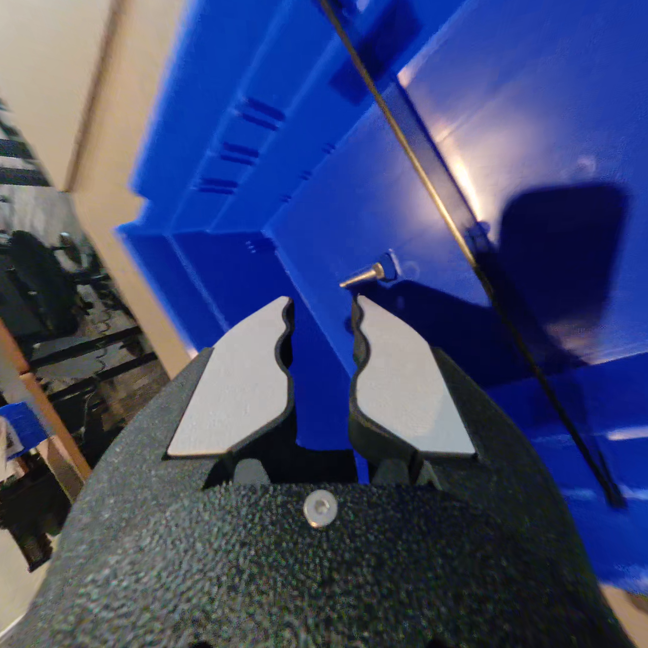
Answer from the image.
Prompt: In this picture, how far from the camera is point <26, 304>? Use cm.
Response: I'd say 113.5 cm.

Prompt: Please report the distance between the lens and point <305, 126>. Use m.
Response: I'd estimate 0.145 m.

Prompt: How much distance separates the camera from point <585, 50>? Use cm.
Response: The camera is 11.1 cm from point <585, 50>.

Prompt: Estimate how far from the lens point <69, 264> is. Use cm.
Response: I'd say 222.4 cm.

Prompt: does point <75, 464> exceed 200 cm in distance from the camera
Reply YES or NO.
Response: NO

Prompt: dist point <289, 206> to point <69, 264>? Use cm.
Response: roughly 291.1 cm

